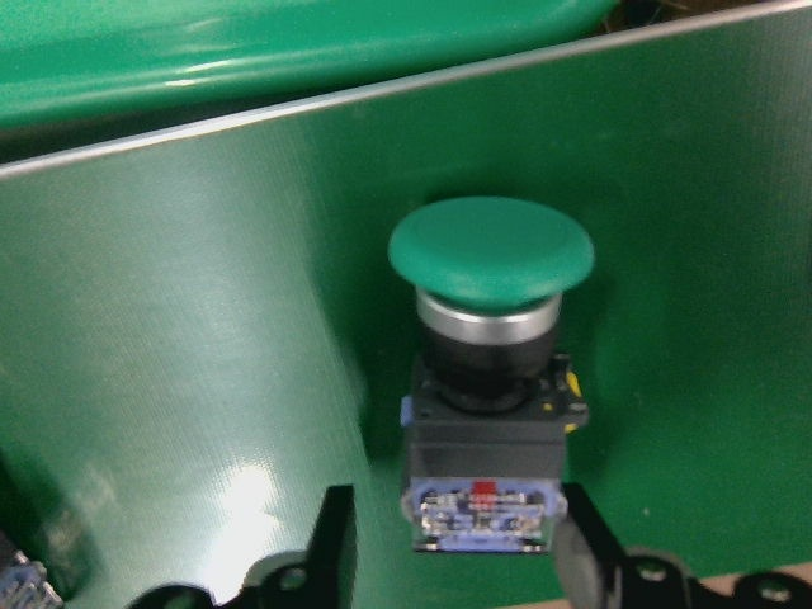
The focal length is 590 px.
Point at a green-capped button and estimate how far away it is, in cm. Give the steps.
Position in the image: (484, 253)
Endpoints: (390, 253), (593, 253)
Size in pixels = 593 − 390 = 203 px
True size ≈ 3.9 cm
Depth = focal length × true size ÷ size in pixels = 590 × 3.9 ÷ 203 = 11.3 cm
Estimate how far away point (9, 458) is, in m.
0.158
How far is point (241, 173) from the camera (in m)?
0.128
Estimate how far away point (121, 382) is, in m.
0.149
